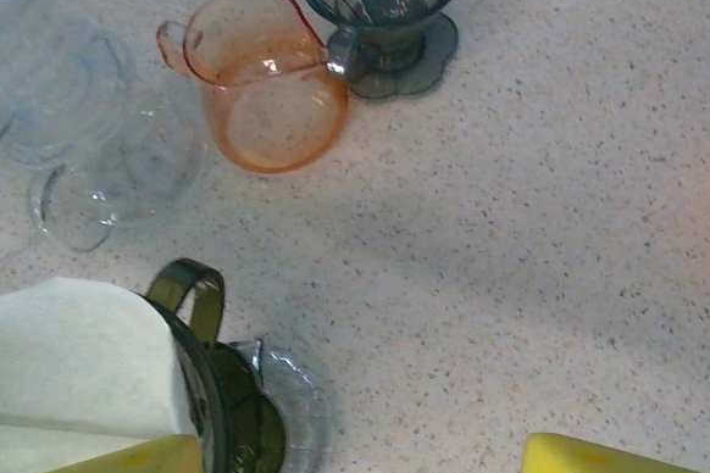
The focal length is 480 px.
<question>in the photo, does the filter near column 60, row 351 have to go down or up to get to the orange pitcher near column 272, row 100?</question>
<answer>up</answer>
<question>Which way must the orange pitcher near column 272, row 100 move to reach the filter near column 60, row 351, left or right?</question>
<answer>left</answer>
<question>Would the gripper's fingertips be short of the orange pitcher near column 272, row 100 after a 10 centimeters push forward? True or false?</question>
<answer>true</answer>
